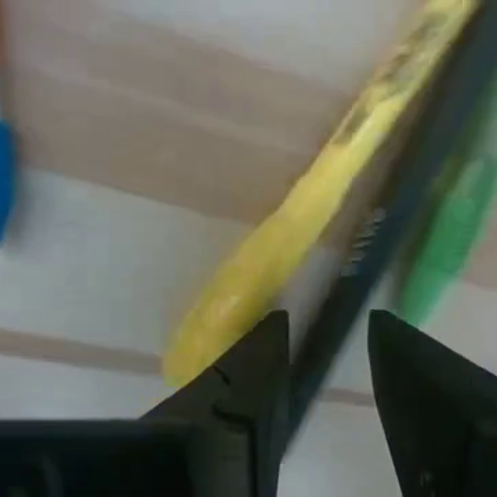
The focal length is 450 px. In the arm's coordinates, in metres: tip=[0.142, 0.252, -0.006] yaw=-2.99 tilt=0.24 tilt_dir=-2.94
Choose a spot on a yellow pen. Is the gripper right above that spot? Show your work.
Yellow pen: at (253, 275)
Spot straight below the gripper: (326, 321)
Offset right in the image: about -0.019 m
Offset up in the image: about 0.016 m
Image right, in the arm's axes = (cos(yaw), sin(yaw)) = (cos(-2.99), sin(-2.99)) = (-0.989, -0.151)
Image up, in the arm's axes = (-sin(yaw), cos(yaw)) = (0.151, -0.989)
Move = offset right * image right + offset up * image up = -0.019 * (-0.989, -0.151) + 0.016 * (0.151, -0.989) = (0.021, -0.013) m
Goal = tip + move = (0.142, 0.252) + (0.021, -0.013) = (0.163, 0.239) m
Distance to move = sqrt(0.021^2 + (-0.013)^2) = 0.025 m
Lined up (within 0.02 m)? 0.025 >= 0.02, so no
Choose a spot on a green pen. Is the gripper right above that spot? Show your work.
Green pen: at (465, 187)
Spot straight below the gripper: (326, 321)
Offset right in the image: about 0.036 m
Offset up in the image: about 0.032 m
Image right, in the arm's axes = (cos(yaw), sin(yaw)) = (cos(-2.99), sin(-2.99)) = (-0.989, -0.151)
Image up, in the arm's axes = (-sin(yaw), cos(yaw)) = (0.151, -0.989)
Move = offset right * image right + offset up * image up = 0.036 * (-0.989, -0.151) + 0.032 * (0.151, -0.989) = (-0.031, -0.037) m
Goal = tip + move = (0.142, 0.252) + (-0.031, -0.037) = (0.111, 0.215) m
Distance to move = sqrt((-0.031)^2 + (-0.037)^2) = 0.048 m
Lined up (within 0.02 m)? 0.048 >= 0.02, so no
